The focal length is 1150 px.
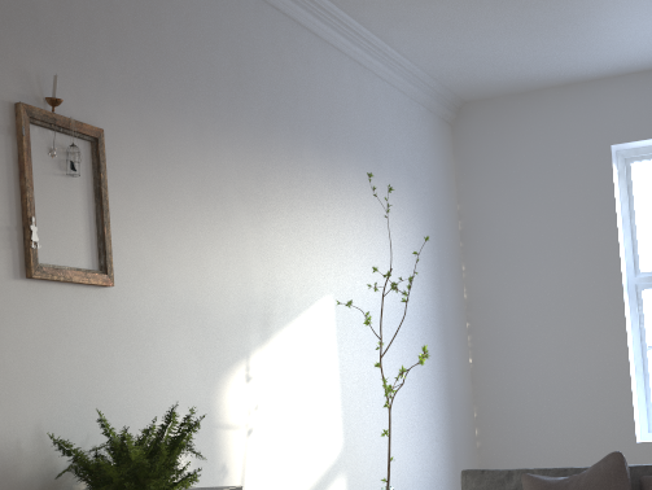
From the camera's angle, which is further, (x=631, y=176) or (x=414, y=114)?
(x=631, y=176)

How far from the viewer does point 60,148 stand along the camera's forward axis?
325 cm

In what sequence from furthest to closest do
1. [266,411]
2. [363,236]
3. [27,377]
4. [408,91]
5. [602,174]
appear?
1. [602,174]
2. [408,91]
3. [363,236]
4. [266,411]
5. [27,377]

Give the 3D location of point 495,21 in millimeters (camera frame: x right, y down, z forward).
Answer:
(801, -1049, 5564)

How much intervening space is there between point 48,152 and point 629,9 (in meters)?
3.33

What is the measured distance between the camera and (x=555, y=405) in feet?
21.9

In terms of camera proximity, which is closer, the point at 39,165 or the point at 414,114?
the point at 39,165

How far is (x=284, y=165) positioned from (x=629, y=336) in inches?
112

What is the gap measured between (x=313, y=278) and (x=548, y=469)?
4.07 feet

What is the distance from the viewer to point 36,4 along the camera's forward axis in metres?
3.24

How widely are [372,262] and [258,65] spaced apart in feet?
4.33

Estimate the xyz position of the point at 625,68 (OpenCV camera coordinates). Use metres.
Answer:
(1.67, -0.98, 6.57)

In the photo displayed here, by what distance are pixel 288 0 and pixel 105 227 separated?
1807mm

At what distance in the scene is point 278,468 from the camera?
14.0 ft

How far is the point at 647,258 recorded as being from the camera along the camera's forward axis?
682 centimetres

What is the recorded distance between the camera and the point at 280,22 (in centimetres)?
483

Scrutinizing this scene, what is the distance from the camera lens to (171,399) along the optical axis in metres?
3.62

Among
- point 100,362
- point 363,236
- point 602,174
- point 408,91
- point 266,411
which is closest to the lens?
point 100,362

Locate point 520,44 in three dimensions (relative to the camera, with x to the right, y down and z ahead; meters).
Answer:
(0.99, -1.01, 5.97)

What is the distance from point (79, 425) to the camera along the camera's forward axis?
3150 mm

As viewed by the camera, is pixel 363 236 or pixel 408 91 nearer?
pixel 363 236

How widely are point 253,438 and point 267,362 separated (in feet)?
1.07

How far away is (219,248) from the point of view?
407 cm
